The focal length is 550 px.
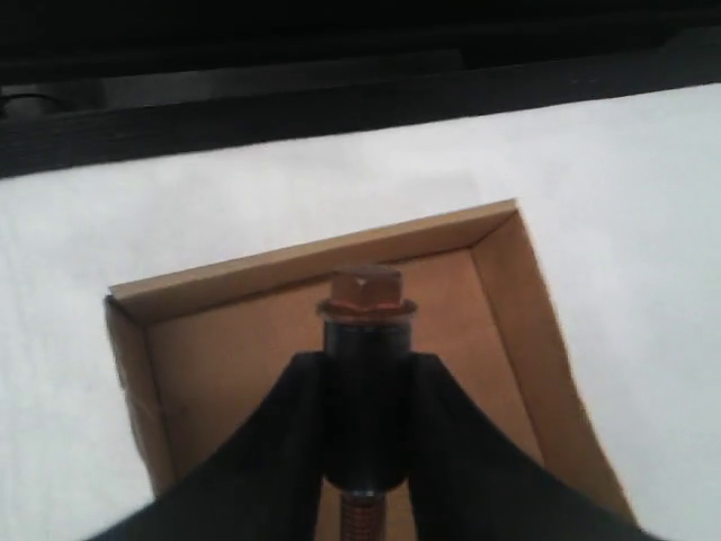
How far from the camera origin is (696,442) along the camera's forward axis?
1.135 ft

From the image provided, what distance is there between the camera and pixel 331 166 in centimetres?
32.4

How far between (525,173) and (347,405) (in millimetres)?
292

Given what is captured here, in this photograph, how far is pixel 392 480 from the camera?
106 mm

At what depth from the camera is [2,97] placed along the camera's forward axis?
11.69 inches

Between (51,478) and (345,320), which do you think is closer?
(345,320)

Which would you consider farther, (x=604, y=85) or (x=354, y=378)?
(x=604, y=85)

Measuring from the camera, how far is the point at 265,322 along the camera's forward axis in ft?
0.98

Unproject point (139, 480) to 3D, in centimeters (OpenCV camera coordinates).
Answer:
(-10.0, 10.6, 25.4)

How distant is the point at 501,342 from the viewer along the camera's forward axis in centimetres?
33.2

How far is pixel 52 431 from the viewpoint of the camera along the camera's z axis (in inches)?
9.77

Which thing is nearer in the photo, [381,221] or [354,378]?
[354,378]

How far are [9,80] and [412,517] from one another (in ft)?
1.04

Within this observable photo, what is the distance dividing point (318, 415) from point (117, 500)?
0.20 meters

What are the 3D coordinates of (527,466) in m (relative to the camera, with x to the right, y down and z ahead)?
(0.022, 0.030, 0.076)

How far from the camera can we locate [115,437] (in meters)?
0.25

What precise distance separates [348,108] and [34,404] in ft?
0.75

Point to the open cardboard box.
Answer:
(507, 293)
